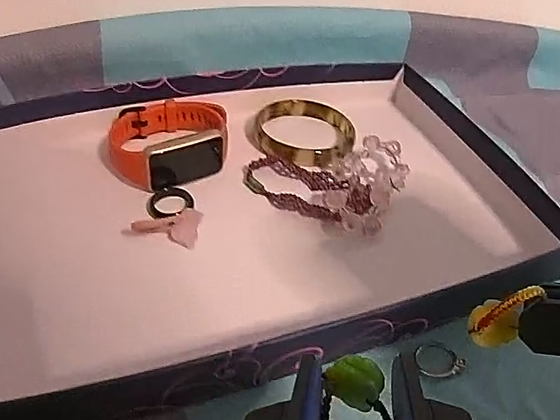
If a cord tied at the lens exactly reached the orange smartwatch, would it be too short for the green bead at 357,382?
no

Swinging the camera right or left would put the orange smartwatch farther from the centre of view. Which is it?
right

If sunlight bounced off a mirror at the green bead at 357,382 and landed on the orange smartwatch, which way in the frame would the reflected light travel, left or right?
left

Is the sign of range_to(the orange smartwatch) minus range_to(the green bead at 357,382) negative or positive?
positive

